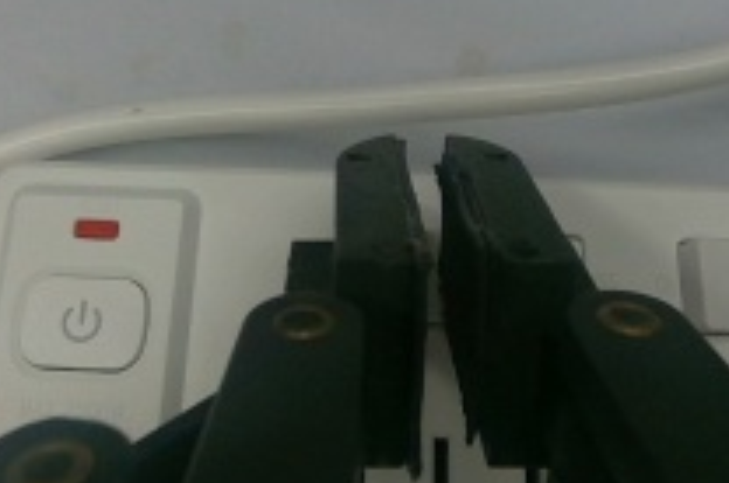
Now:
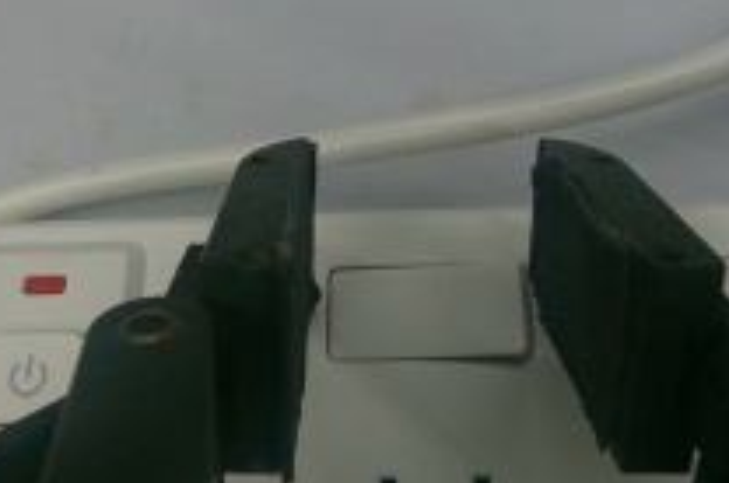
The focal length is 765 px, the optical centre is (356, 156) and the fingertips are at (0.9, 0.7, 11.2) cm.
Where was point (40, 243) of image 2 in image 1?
[89, 185]
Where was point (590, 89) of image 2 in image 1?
[643, 68]
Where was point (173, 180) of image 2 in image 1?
[214, 125]
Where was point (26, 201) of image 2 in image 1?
[62, 137]
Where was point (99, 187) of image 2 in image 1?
[138, 128]
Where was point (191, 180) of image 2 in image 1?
[232, 127]
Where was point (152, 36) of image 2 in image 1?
out of view
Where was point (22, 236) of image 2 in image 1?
[70, 177]
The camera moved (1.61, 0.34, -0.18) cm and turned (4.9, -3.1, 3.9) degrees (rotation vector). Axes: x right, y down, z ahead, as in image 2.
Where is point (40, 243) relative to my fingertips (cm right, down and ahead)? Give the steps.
Match in image 1: (89, 185)
Lens distortion: small
Without the rotation = (89, 185) rotated by (-4.9, 3.1, -3.9) degrees = (137, 266)
Shift in x = 137 − 40 = 97 px
Pixels from centre = 137 − 356 = -219 px
Depth = (focal length × move right − pixels from centre × move ahead) ÷ shift = (765 × 1.61 − (-219) × (-0.18)) ÷ 97 = (1231.65 − 39.42) ÷ 97 = 1192.23 ÷ 97 = 12.3 cm
Right of the camera = (x − centre x) × depth ÷ focal length = (40 − 356) × 12.3 ÷ 765 = -5.1 cm
Down from the camera = (y − centre y) × depth ÷ focal length = (243 − 156) × 12.3 ÷ 765 = 1.4 cm
Offset = (right, down, depth) − fingertips = (-5.1, 1.4, 12.3) − (0.9, 0.7, 11.2) = (-6.0, 0.7, 1.1) cm
Would the fingertips close on that exact spot? no
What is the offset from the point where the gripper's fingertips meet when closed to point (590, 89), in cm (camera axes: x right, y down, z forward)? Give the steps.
Match in image 1: (643, 68)
Lens distortion: small
Without the rotation = (643, 68) rotated by (-4.9, 3.1, -3.9) degrees = (684, 112)
Shift in x = 684 − 590 = 94 px
Pixels from centre = 684 − 356 = 328 px
Depth = (focal length × move right − pixels from centre × move ahead) ÷ shift = (765 × 1.61 − 328 × (-0.18)) ÷ 94 = (1231.65 − (-59.04)) ÷ 94 = 1290.69 ÷ 94 = 13.7 cm
Right of the camera = (x − centre x) × depth ÷ focal length = (590 − 356) × 13.7 ÷ 765 = 4.2 cm
Down from the camera = (y − centre y) × depth ÷ focal length = (89 − 156) × 13.7 ÷ 765 = -1.2 cm
Offset = (right, down, depth) − fingertips = (4.2, -1.2, 13.7) − (0.9, 0.7, 11.2) = (3.3, -1.9, 2.5) cm
Would the fingertips close on that exact spot? no
